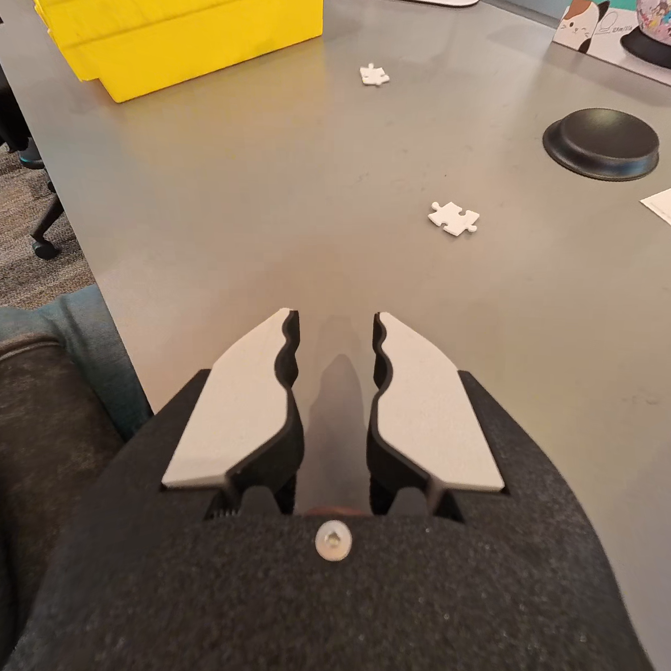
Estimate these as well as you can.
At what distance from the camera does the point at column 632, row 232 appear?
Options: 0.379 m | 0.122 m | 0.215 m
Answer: 0.215 m
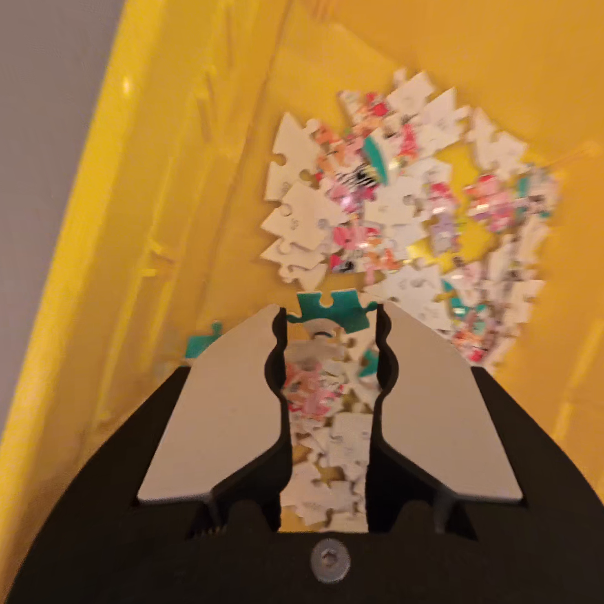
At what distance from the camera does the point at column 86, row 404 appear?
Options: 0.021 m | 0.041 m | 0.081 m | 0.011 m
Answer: 0.081 m
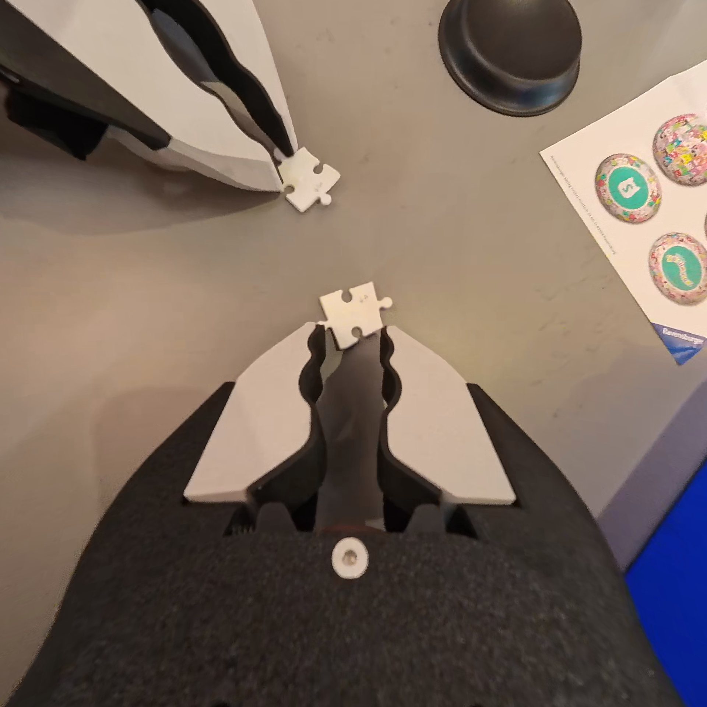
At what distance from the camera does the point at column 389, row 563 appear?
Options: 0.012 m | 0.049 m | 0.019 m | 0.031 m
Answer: 0.049 m
